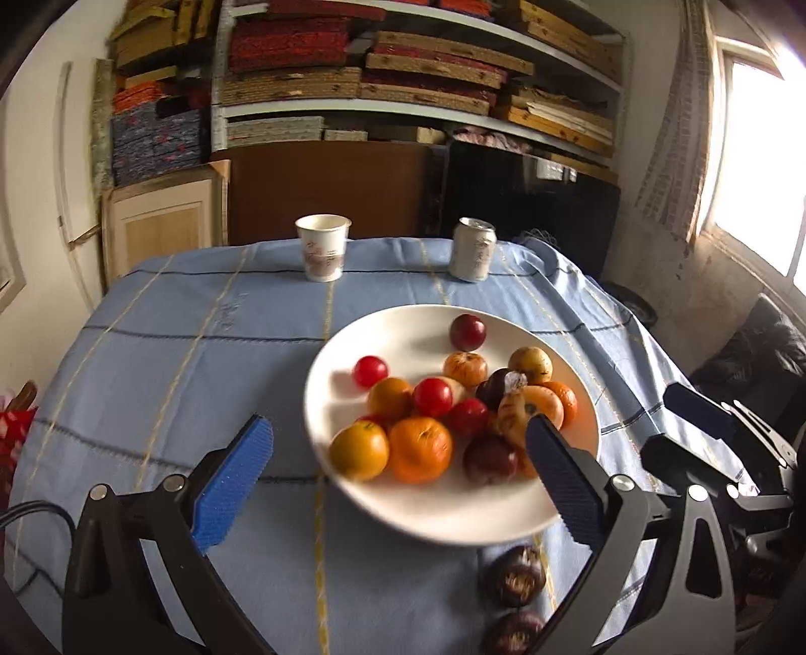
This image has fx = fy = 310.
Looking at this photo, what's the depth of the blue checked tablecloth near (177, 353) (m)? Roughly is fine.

0.28 metres.

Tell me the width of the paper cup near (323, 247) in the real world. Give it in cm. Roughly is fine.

6 centimetres.

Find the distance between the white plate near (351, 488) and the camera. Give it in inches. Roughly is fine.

7 inches.

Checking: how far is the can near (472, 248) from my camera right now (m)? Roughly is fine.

0.44 metres.

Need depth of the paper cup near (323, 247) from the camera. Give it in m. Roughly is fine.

0.40 metres.

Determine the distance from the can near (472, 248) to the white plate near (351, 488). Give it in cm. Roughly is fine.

37 centimetres.

